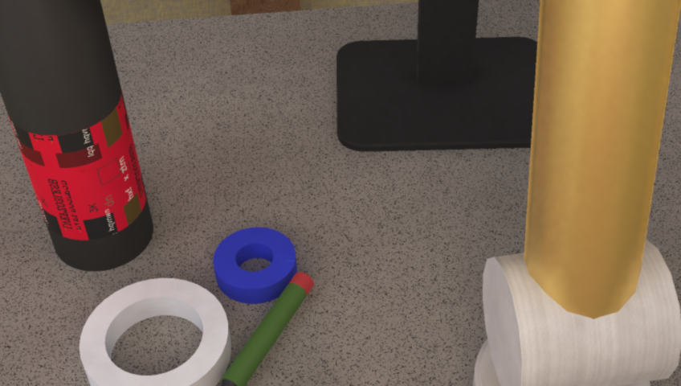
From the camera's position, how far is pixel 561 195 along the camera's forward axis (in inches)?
22.37

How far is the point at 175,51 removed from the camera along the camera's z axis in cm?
105.9

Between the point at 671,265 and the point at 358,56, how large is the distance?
0.389 m

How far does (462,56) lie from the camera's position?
38.04 inches

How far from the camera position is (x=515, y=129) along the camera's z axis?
93.8 cm

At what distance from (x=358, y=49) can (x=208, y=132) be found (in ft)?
0.626

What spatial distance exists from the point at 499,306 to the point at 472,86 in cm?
38.3

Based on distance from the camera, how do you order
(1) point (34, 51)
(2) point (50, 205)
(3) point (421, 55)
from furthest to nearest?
(3) point (421, 55) → (2) point (50, 205) → (1) point (34, 51)

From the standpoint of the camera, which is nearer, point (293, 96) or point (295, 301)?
point (295, 301)

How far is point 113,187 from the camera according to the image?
30.82 inches

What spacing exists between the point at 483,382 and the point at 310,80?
0.425m

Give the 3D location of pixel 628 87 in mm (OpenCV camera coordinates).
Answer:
(154, -56, 520)

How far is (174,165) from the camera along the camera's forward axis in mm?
929

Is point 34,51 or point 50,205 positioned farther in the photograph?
point 50,205

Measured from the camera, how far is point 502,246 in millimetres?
844

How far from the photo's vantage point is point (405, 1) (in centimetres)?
231.9

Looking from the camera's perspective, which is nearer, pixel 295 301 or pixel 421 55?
pixel 295 301

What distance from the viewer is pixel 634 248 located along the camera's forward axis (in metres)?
0.589

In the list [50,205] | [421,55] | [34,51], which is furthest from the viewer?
[421,55]

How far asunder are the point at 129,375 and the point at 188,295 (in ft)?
0.275

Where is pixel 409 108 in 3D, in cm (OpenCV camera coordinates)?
(6.8, -8.3, 96.3)

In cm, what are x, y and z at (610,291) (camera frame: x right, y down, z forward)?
(16.6, 6.1, 59.9)

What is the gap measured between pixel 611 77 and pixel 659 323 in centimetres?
18.2
